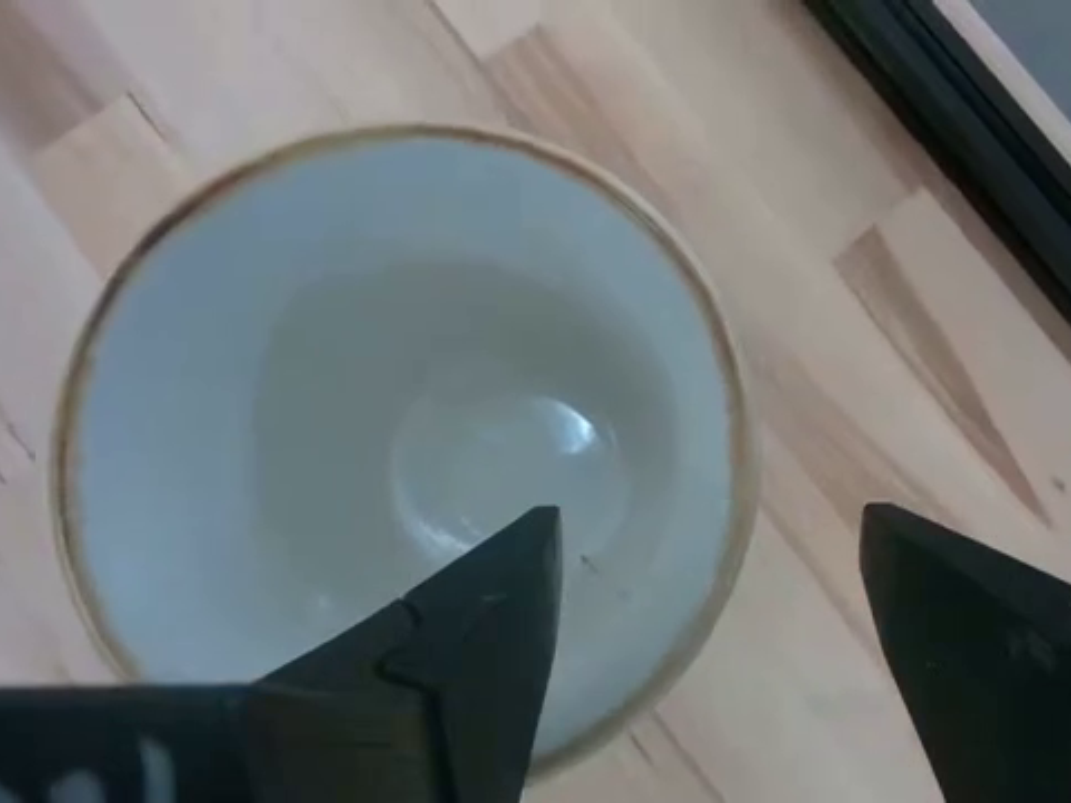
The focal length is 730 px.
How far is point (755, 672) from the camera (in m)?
0.211
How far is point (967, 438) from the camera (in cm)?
22.1
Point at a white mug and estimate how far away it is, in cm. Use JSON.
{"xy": [503, 366], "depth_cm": 18.7}
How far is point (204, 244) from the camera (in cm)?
10.2
